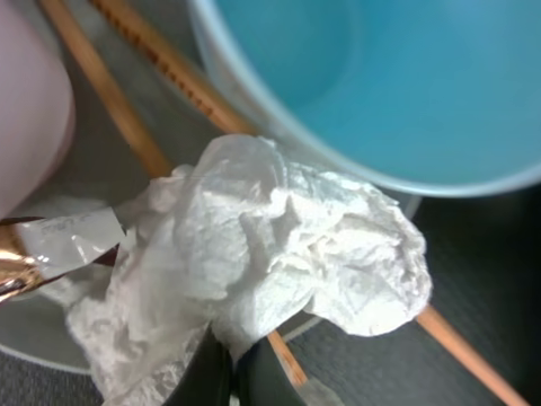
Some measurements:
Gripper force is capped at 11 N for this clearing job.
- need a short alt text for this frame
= Close-up of a gripper at a crumpled tissue among wooden sticks and a blue cup.
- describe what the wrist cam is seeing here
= Dark gripper tips are at a crumpled white tissue, with thin wooden sticks running underneath it. A light-blue cup and a rounded pale pink item sit near the top, and there's a shiny copper-coloured piece at the left. It's all on a dark surface, with what looks like a pale round rim around part of it.
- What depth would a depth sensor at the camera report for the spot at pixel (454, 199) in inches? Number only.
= 6.5
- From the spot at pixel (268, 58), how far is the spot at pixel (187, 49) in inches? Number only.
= 1.2
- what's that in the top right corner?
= a light-blue cup
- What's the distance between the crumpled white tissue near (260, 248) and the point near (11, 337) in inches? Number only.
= 4.3
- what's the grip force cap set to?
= 11 N
